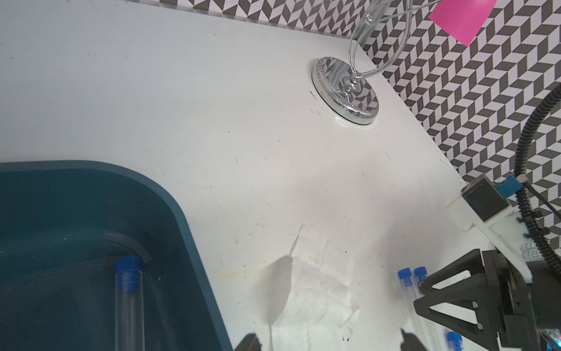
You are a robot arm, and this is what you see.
What's the z-distance of the spot at pixel 386,288 from the camera in cm?
29.3 cm
What's the z-distance of the spot at pixel 131,218 from the camera in cm?
20.7 cm
What's the z-distance of the spot at pixel 429,284 from the camera in cm?
26.4 cm
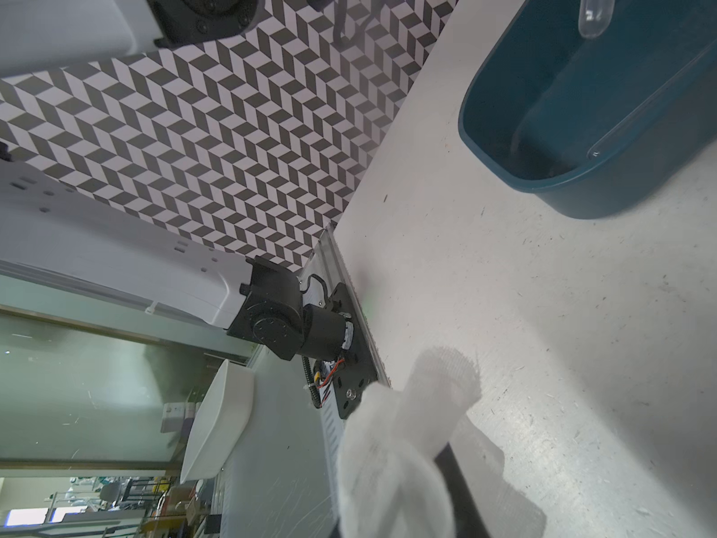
What's the z-distance of the spot at pixel 55,210 from the camera in cm?
25.3 cm
What's the z-distance of the spot at pixel 122,224 from the camera in cm?
27.7 cm
What's the z-distance of the spot at pixel 425,153 from the camera in cm?
40.3 cm
